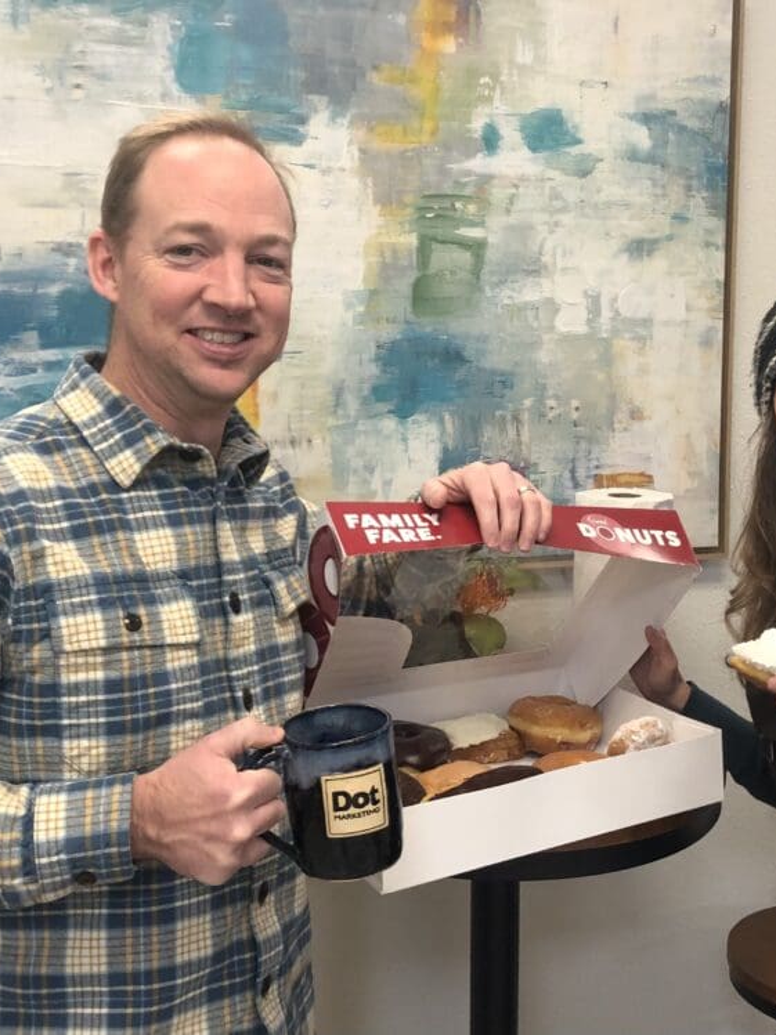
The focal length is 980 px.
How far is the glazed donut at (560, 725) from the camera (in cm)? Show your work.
Edge pixels: (510, 727), (601, 717)
Actual size ≈ 12.9 cm
Size in the image = √((601 − 510)² + (727 − 717)²) = 92 px
Depth = focal length × actual size / size in the image = 980 × 12.9 / 92 = 137.4 cm
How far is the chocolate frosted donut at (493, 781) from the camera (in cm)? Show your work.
Edge pixels: (431, 798), (540, 770)
Actual size ≈ 13.5 cm
Size in the image = √((540 − 431)² + (798 − 770)²) = 113 px
Depth = focal length × actual size / size in the image = 980 × 13.5 / 113 = 117.1 cm
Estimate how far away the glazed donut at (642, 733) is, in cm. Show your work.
Edge pixels: (605, 747), (672, 730)
Actual size ≈ 8.9 cm
Size in the image = √((672 − 605)² + (747 − 730)²) = 69 px
Depth = focal length × actual size / size in the image = 980 × 8.9 / 69 = 126.4 cm
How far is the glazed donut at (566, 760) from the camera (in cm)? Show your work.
Edge pixels: (535, 766), (601, 751)
Actual size ≈ 8.7 cm
Size in the image = √((601 − 535)² + (766 − 751)²) = 68 px
Depth = focal length × actual size / size in the image = 980 × 8.7 / 68 = 125.4 cm
